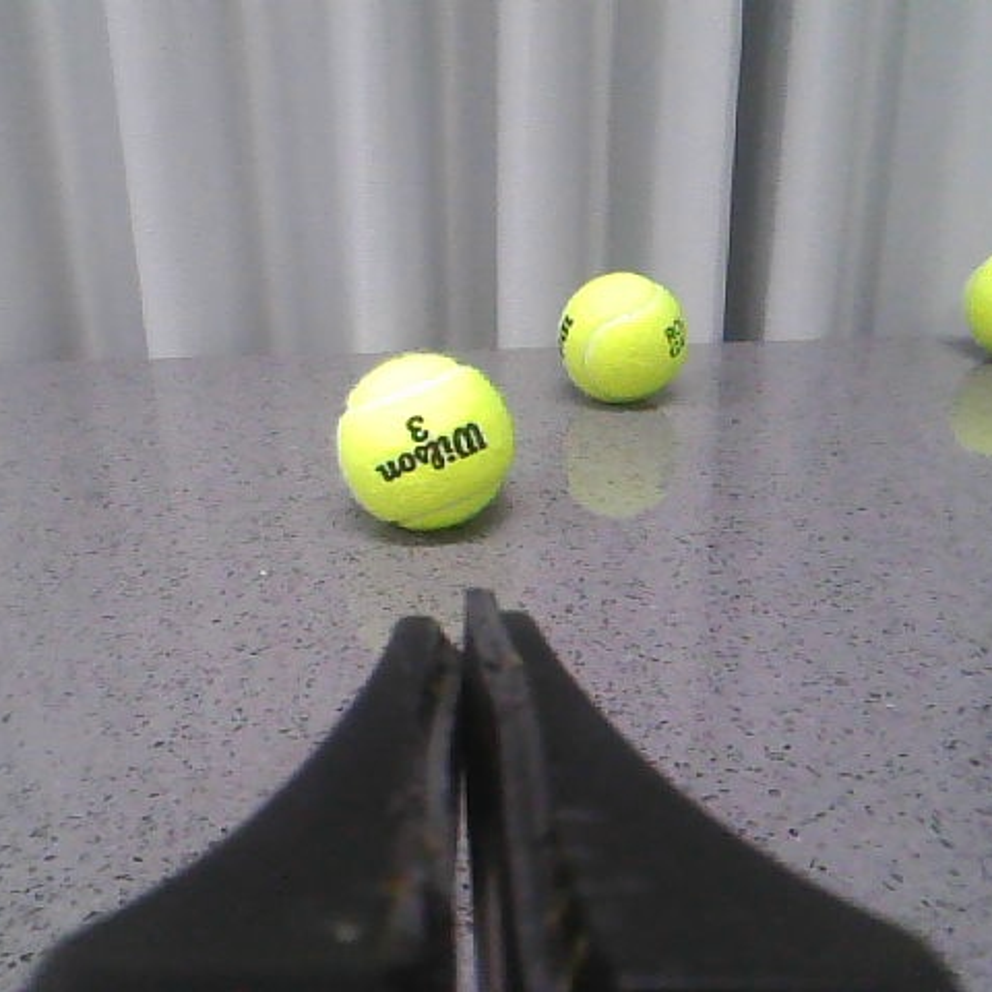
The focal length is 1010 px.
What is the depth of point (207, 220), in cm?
64.9
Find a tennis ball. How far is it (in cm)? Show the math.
Location: (426, 439)
Edges: (337, 442), (513, 442)
Span in pixels = 513 - 337 = 176 px
True span ≈ 6.6 cm
Depth = focal length · true span / span in pixels = 1010 · 6.6 / 176 = 37.9 cm
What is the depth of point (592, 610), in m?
0.334
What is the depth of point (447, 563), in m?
0.369
